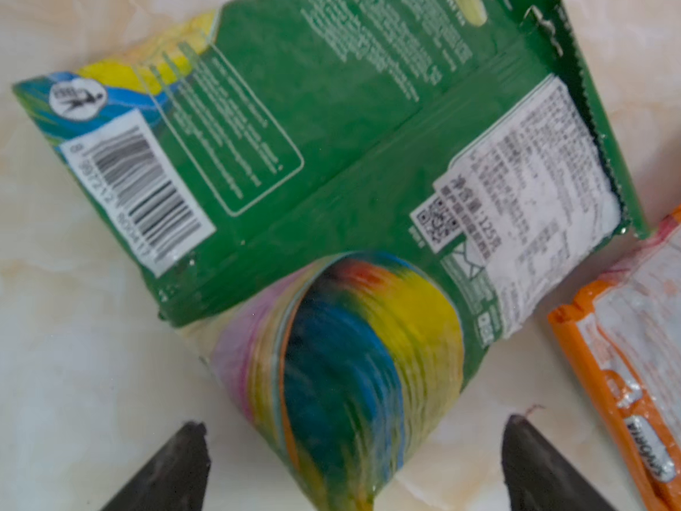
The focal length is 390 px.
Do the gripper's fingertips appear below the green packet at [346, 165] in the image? Yes.
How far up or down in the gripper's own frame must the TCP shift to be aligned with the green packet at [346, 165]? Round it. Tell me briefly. It's 6 centimetres up in the gripper's frame.
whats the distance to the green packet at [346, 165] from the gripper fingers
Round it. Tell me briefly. Approximately 6 centimetres.
